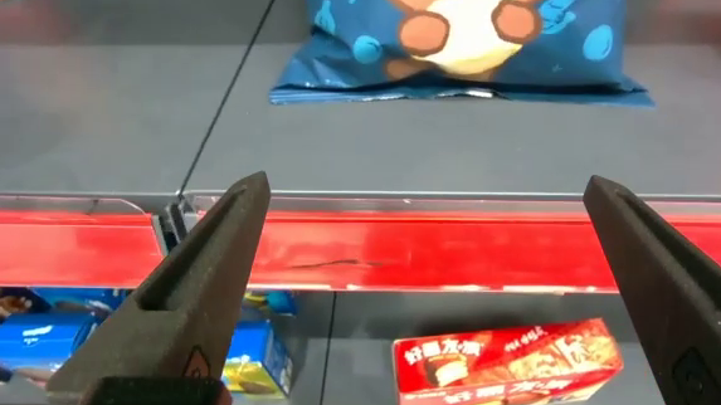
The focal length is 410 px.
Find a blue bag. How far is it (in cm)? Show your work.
Position in the image: (423, 35)
Endpoints: (311, 37), (622, 38)
Size in pixels = √((622 − 311)² + (38 − 37)²) = 311 px
True size ≈ 16.4 cm
Distance = focal length × true size ÷ size in pixels = 410 × 16.4 ÷ 311 = 21.6 cm
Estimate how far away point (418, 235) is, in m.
0.194
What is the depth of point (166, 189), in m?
0.198
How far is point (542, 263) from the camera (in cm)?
20.1
